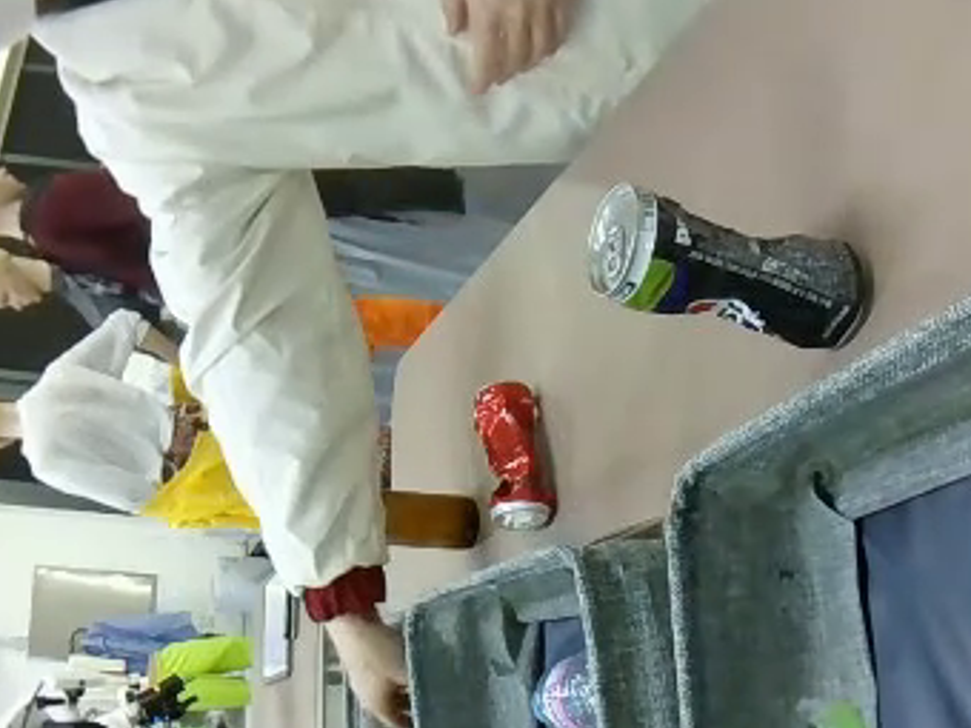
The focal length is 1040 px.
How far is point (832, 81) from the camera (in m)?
0.52
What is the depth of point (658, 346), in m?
0.69
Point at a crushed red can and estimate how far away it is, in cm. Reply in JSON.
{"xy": [524, 503], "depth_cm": 82.6}
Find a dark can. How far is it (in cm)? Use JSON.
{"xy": [795, 289], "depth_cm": 47.1}
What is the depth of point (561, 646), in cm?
77.4
